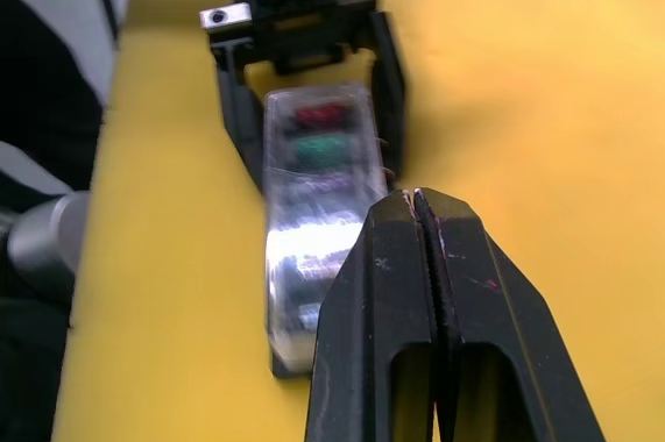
How long is it, the teal fuse? Answer in inches. Tell me briefly.
I'd guess 0.7 inches.

